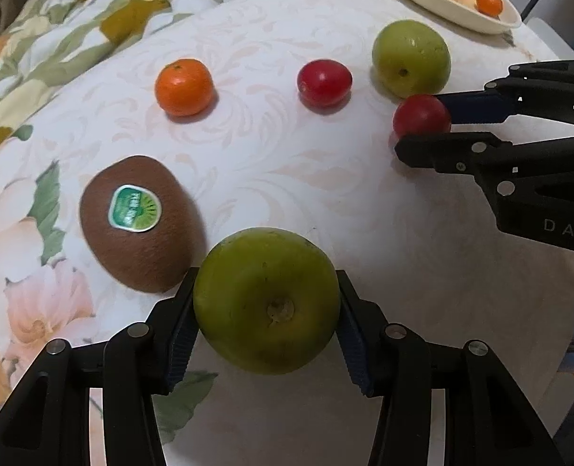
Operator: Quick one: depth of the spot at pixel x=124, y=176? Round it.
Robot: Close to 4 inches.
Operator: How much is the distance from the spot at pixel x=481, y=151 to the spot at pixel x=404, y=36? Round it.
Robot: My estimate is 4 inches.
Operator: From the camera, how far is the spot at pixel x=33, y=92? Round it.
Robot: It's about 14 inches away.
Operator: Please report the distance between the lens and the spot at pixel x=152, y=255. Round it.
Robot: 4 inches or so.
Operator: Is the spot at pixel x=256, y=360 out past 2 inches from the camera?
Robot: yes
Operator: Based on this photo, what's the distance between the spot at pixel x=256, y=360 and the spot at pixel x=152, y=255? Round it.
Robot: 2 inches or so.
Operator: From the viewpoint of this shot, is the spot at pixel x=360, y=413 under 10 inches away?
Robot: yes
